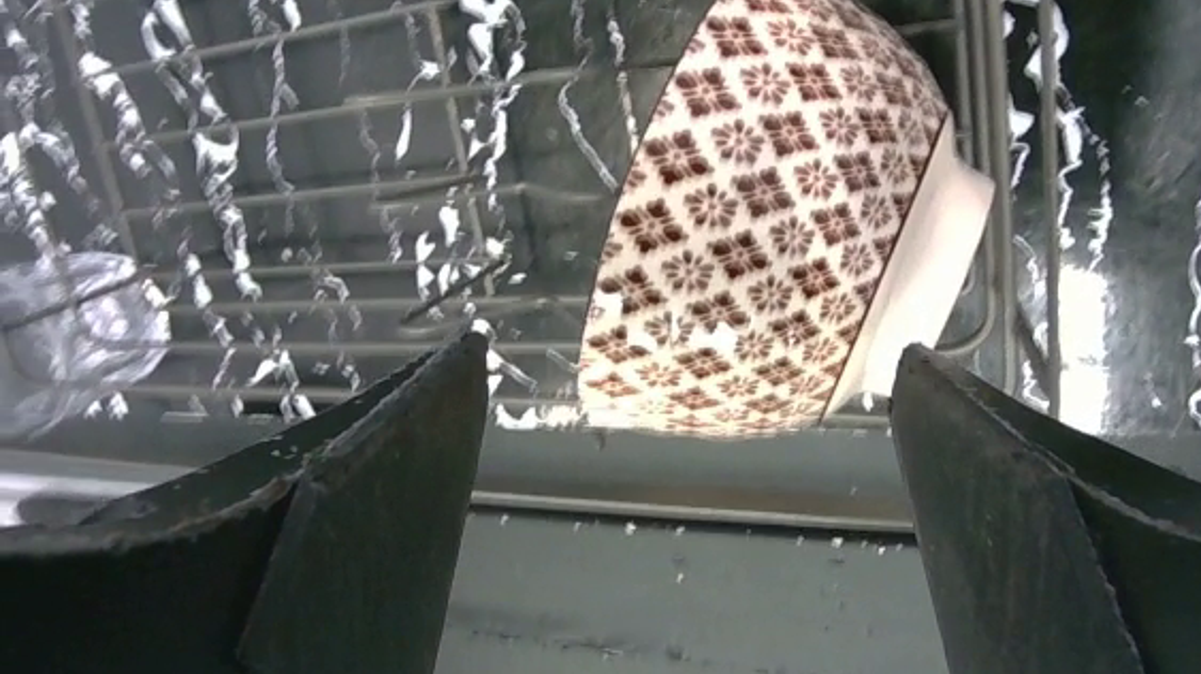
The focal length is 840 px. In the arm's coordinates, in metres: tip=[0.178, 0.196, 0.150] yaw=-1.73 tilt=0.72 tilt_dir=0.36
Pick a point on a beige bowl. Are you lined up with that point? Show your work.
Beige bowl: at (781, 212)
Where the gripper would land if lowered straight down: (692, 351)
Error right in the picture ≈ 0.014 m
Error up in the picture ≈ 0.026 m
Picture right, in the arm's axes = (cos(yaw), sin(yaw)) = (cos(-1.73), sin(-1.73)) = (-0.159, -0.987)
Picture up, in the arm's axes = (-sin(yaw), cos(yaw)) = (0.987, -0.159)
Move = error right × picture right + error up × picture up = 0.014 × (-0.159, -0.987) + 0.026 × (0.987, -0.159) = (0.023, -0.018) m
Goal = tip + move = (0.178, 0.196) + (0.023, -0.018) = (0.201, 0.178) m
Distance to move = √(0.023² + (-0.018)²) = 0.029 m
Lined up (within 0.02 m)? 0.029 ≥ 0.02, so no
